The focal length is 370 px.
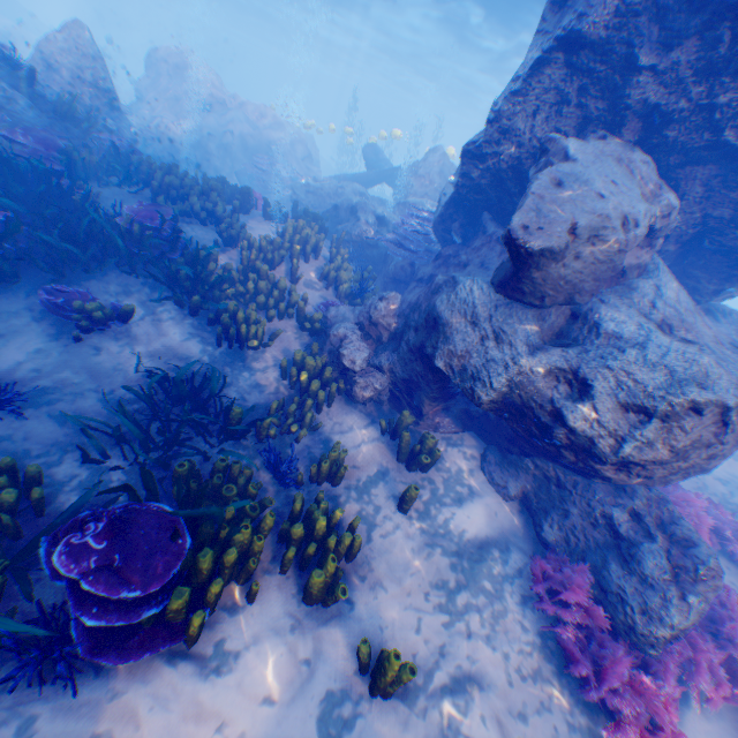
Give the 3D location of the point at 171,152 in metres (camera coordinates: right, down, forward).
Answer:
(-9.44, -10.32, 17.61)

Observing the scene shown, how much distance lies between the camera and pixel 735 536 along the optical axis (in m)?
7.40

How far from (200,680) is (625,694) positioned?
4557 mm

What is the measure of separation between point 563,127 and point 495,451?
5.71 metres

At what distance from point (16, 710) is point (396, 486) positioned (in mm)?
4453

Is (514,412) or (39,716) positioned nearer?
(39,716)

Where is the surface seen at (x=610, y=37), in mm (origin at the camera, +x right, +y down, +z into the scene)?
(3481, -4776, 5316)

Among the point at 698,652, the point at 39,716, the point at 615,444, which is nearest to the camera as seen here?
the point at 39,716

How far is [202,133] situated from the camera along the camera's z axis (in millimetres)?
17984

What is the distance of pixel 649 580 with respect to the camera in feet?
15.4

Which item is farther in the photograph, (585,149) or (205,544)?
(585,149)

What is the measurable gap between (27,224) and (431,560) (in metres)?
8.68

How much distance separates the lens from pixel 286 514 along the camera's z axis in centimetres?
502

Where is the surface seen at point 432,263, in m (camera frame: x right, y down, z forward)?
(1.56, -2.58, 9.01)

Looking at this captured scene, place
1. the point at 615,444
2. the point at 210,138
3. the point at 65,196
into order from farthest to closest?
the point at 210,138
the point at 65,196
the point at 615,444

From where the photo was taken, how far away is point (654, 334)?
4.91 m

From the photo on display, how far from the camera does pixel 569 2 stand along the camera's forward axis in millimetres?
5574

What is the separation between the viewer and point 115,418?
5285 mm

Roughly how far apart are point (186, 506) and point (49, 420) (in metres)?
2.44

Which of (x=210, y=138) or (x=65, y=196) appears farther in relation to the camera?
(x=210, y=138)

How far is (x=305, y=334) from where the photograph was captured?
7719 millimetres

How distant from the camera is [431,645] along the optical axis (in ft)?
13.7

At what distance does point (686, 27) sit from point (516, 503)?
7.20 m
